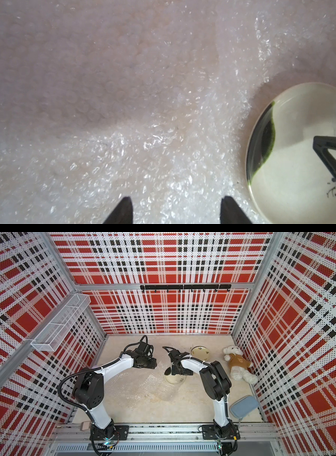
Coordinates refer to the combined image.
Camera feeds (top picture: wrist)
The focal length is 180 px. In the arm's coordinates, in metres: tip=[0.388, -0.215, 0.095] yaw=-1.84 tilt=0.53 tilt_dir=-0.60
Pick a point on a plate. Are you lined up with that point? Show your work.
Plate: at (298, 188)
Where the gripper would land: (160, 165)
Offset right in the picture ≈ 0.157 m
Offset up in the picture ≈ -0.034 m
Picture right, in the arm's axes = (cos(yaw), sin(yaw)) = (cos(-1.84), sin(-1.84)) = (-0.266, -0.964)
Picture up, in the arm's axes = (-sin(yaw), cos(yaw)) = (0.964, -0.266)
Move = offset right × picture right + offset up × picture up = 0.157 × (-0.266, -0.964) + (-0.034) × (0.964, -0.266) = (-0.075, -0.142) m
Goal = tip + move = (0.388, -0.215) + (-0.075, -0.142) = (0.313, -0.357) m
Length of the move = √((-0.075)² + (-0.142)²) = 0.161 m
Lined up (within 0.02 m)? 0.161 ≥ 0.02, so no
